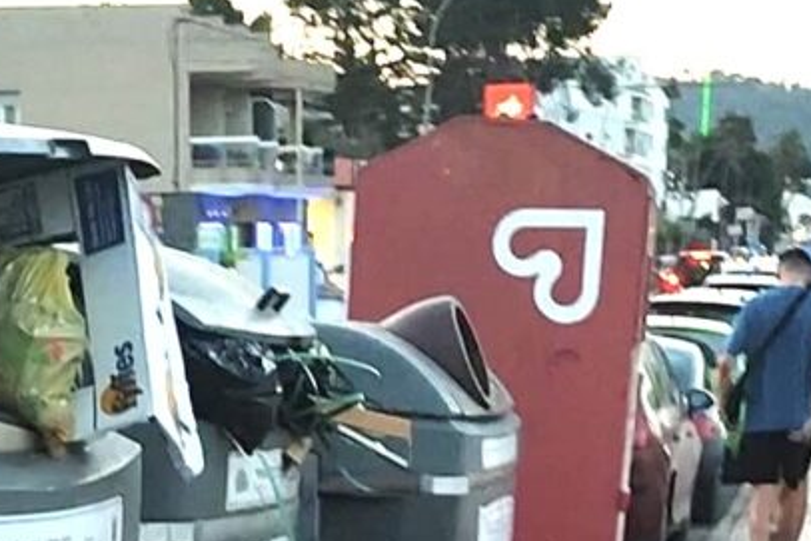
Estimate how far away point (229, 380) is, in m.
4.77
